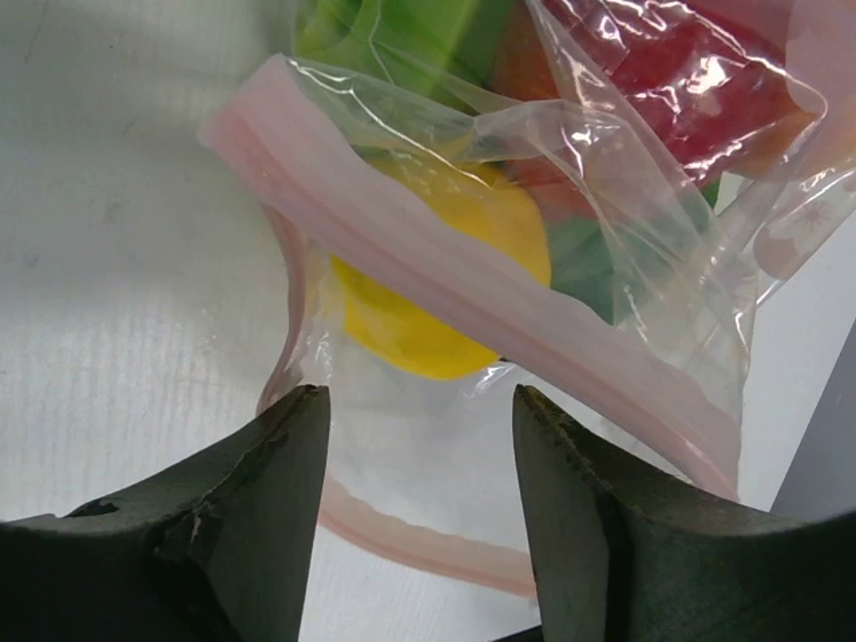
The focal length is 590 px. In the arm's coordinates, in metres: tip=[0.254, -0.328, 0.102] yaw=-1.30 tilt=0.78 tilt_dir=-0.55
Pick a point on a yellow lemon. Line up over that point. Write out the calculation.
Yellow lemon: pixel (482, 206)
Where the gripper would land: (281, 310)
Error right in the image ≈ 0.049 m
Error up in the image ≈ 0.039 m
Image right, in the arm's axes = (cos(yaw), sin(yaw)) = (cos(-1.30), sin(-1.30)) = (0.267, -0.964)
Image up, in the arm's axes = (-sin(yaw), cos(yaw)) = (0.964, 0.267)
Move = error right · image right + error up · image up = 0.049 · (0.267, -0.964) + 0.039 · (0.964, 0.267) = (0.051, -0.037) m
New position = tip + move = (0.254, -0.328) + (0.051, -0.037) = (0.305, -0.365) m
Length of the move = √(0.051² + (-0.037)²) = 0.063 m
Already lined up (within 0.02 m)? 0.063 ≥ 0.02, so no
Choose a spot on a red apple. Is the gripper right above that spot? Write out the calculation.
Red apple: pixel (690, 63)
Where the gripper would land: (281, 310)
Error right in the image ≈ 0.127 m
Error up in the image ≈ 0.082 m
Image right, in the arm's axes = (cos(yaw), sin(yaw)) = (cos(-1.30), sin(-1.30)) = (0.267, -0.964)
Image up, in the arm's axes = (-sin(yaw), cos(yaw)) = (0.964, 0.267)
Move = error right · image right + error up · image up = 0.127 · (0.267, -0.964) + 0.082 · (0.964, 0.267) = (0.113, -0.101) m
New position = tip + move = (0.254, -0.328) + (0.113, -0.101) = (0.367, -0.429) m
Length of the move = √(0.113² + (-0.101)²) = 0.152 m
Lined up (within 0.02 m)? 0.152 ≥ 0.02, so no
